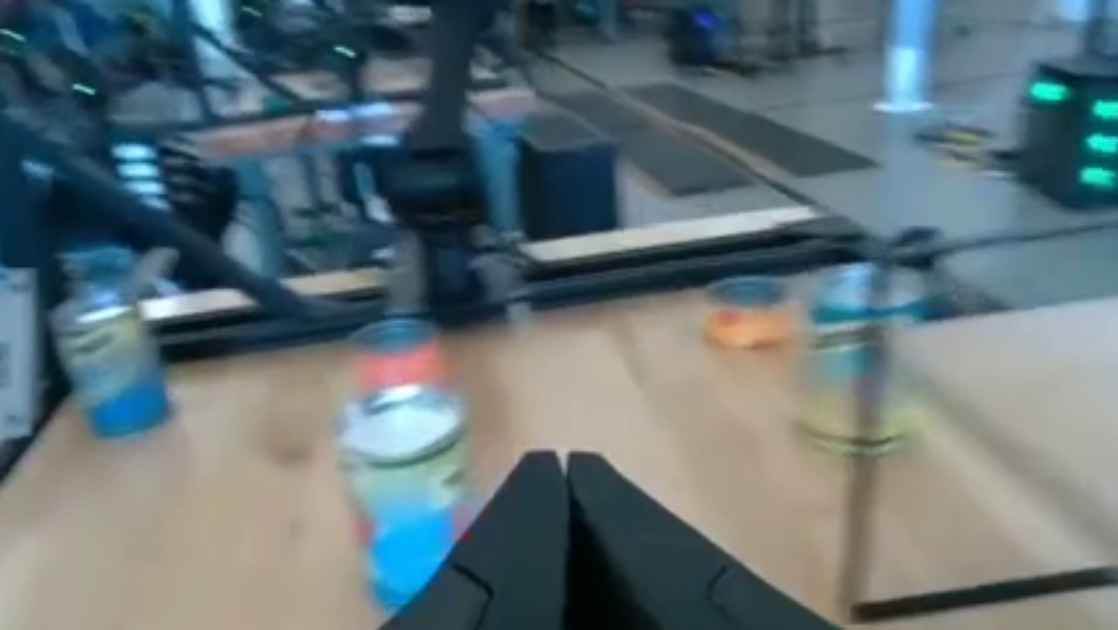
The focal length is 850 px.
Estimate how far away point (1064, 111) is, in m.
3.480
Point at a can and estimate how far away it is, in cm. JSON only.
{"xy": [405, 423], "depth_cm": 42.0}
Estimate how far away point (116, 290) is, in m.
0.664
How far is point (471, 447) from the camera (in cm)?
58.1
